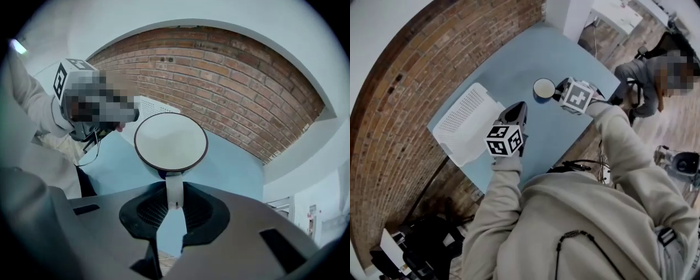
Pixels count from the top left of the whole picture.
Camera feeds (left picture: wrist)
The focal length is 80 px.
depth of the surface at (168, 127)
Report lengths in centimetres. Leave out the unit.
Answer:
10.5
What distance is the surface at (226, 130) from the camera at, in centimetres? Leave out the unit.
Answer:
58.3
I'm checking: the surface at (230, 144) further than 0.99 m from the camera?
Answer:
No.
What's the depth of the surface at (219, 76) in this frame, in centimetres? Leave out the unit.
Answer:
39.1
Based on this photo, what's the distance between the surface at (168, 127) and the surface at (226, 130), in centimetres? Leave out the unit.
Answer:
63.1
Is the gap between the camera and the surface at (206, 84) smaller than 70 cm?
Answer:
Yes.
